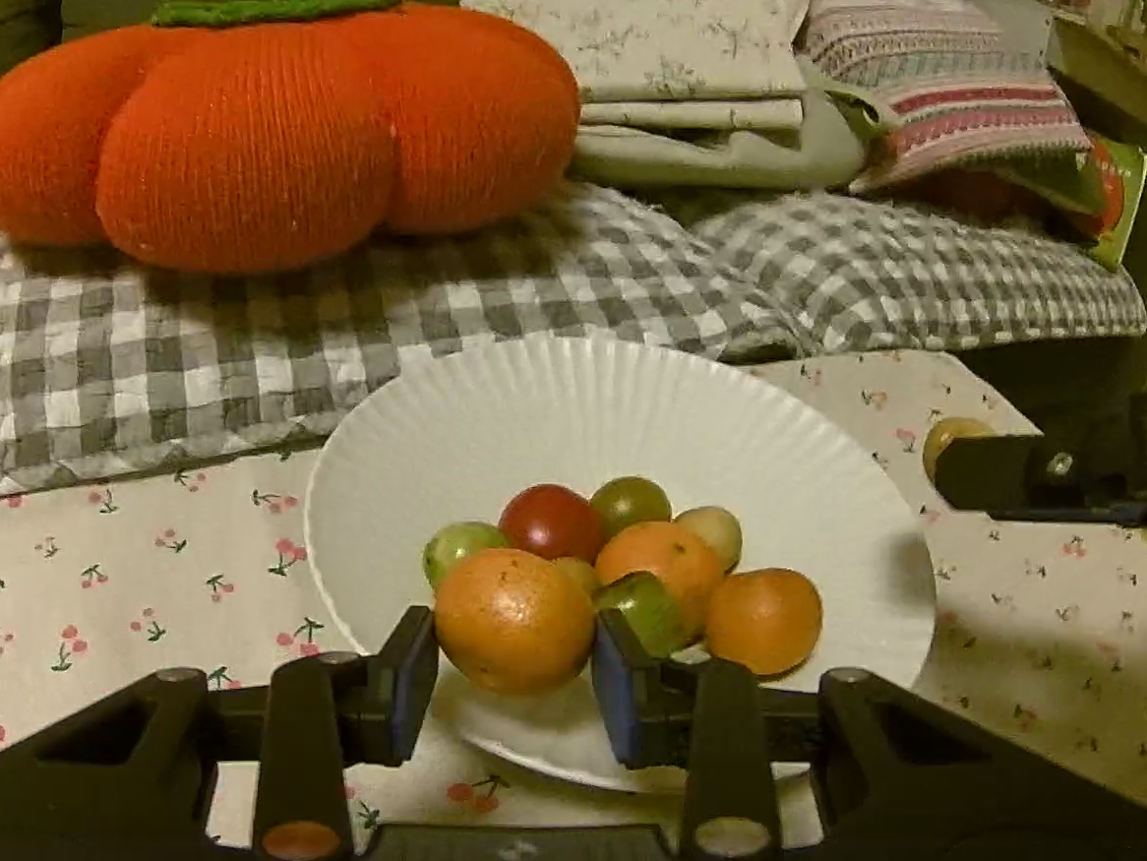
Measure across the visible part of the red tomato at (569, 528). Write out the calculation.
Real span ≈ 3.4 cm
Edges: (508, 504), (604, 543)
Span in pixels = sqrt((604 - 508)^2 + (543 - 504)^2) = 104 px
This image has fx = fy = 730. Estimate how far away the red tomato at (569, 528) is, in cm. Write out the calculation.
Distance = focal length * real span / span in pixels = 730 * 3.4 / 104 = 23.9 cm
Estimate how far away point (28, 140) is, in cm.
24.4
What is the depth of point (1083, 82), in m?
1.003
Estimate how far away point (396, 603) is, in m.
0.207
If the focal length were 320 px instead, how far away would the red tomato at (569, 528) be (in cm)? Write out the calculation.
Distance = focal length * real span / span in pixels = 320 * 3.4 / 104 = 10.5 cm
